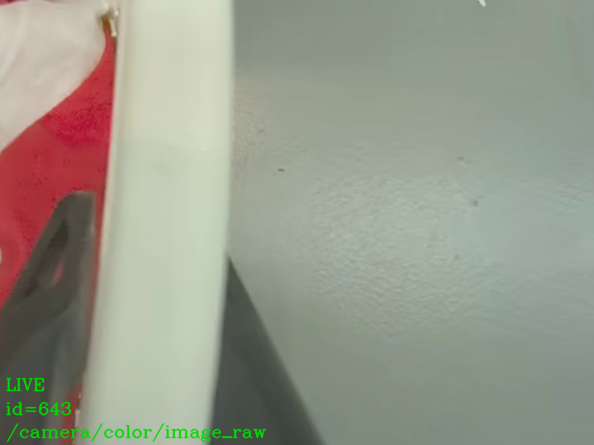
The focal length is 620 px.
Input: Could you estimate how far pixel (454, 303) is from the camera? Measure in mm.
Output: roughly 208 mm
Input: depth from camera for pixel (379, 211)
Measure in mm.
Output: roughly 208 mm
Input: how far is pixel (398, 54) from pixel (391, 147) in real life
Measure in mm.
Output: roughly 31 mm
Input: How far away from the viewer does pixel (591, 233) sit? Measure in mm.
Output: roughly 215 mm
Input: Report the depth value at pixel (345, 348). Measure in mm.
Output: roughly 203 mm
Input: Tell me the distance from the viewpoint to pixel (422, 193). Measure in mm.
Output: roughly 210 mm
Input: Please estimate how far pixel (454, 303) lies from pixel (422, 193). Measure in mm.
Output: roughly 35 mm
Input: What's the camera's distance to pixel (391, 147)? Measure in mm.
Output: roughly 210 mm
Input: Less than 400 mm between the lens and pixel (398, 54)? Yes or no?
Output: yes
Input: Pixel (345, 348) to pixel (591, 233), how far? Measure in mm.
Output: roughly 85 mm
